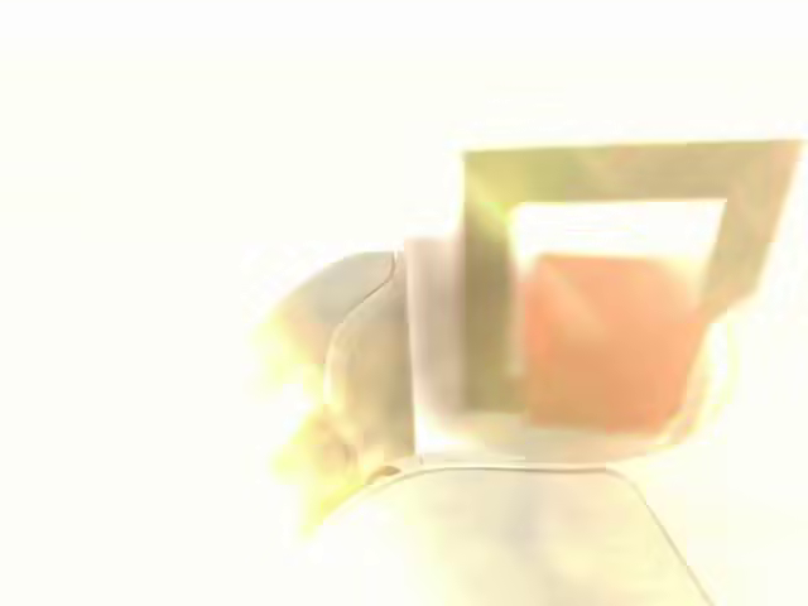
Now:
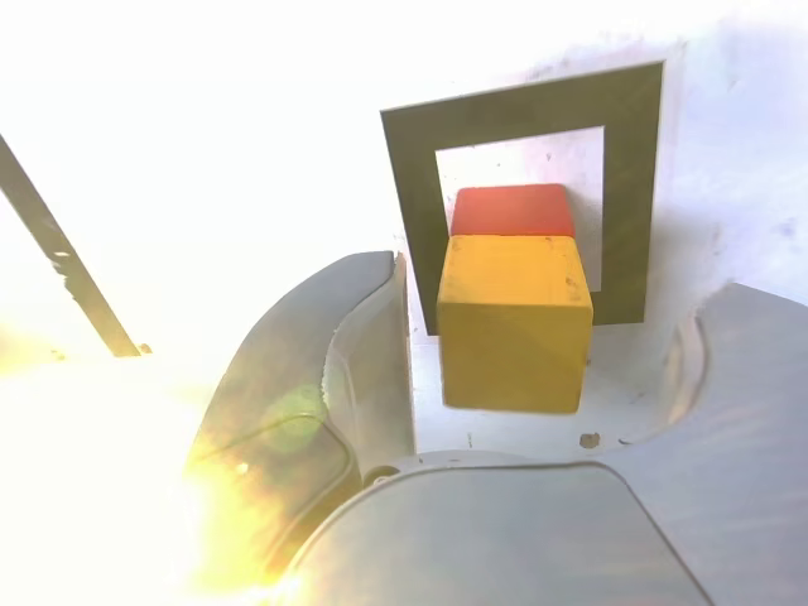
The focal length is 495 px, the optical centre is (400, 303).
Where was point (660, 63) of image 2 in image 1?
[798, 142]
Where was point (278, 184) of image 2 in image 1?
[323, 216]
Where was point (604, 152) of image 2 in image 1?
[713, 228]
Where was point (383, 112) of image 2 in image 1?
[467, 153]
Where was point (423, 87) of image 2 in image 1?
[521, 129]
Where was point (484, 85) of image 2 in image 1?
[593, 136]
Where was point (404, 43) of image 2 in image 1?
[510, 75]
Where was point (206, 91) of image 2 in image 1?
[256, 97]
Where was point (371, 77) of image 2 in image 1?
[462, 109]
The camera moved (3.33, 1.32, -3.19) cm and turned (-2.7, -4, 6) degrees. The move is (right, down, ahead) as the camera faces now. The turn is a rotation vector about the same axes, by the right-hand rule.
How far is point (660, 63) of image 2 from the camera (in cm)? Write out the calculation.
In image 1: (798, 142)
Lens distortion: small
With the camera's turn undone = (798, 142) rotated by (2.7, 4, -6) degrees = (845, 59)
Parallax in x = 845 - 660 = 185 px
Pixels from centre = 845 - 400 = 445 px
Depth = (focal length * move right - pixels from centre * move ahead) / parallax = (495 * 3.33 - 445 * (-3.19)) / 185 = (1648.35 - (-1419.55)) / 185 = 3067.9 / 185 = 16.6 cm
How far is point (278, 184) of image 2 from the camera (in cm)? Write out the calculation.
In image 1: (323, 216)
Lens distortion: small
With the camera's turn undone = (323, 216) rotated by (2.7, 4, -6) degrees = (348, 199)
Parallax in x = 348 - 278 = 70 px
Pixels from centre = 348 - 400 = -52 px
Depth = (focal length * move right - pixels from centre * move ahead) / parallax = (495 * 3.33 - (-52) * (-3.19)) / 70 = (1648.35 - 165.88) / 70 = 1482.47 / 70 = 21.2 cm
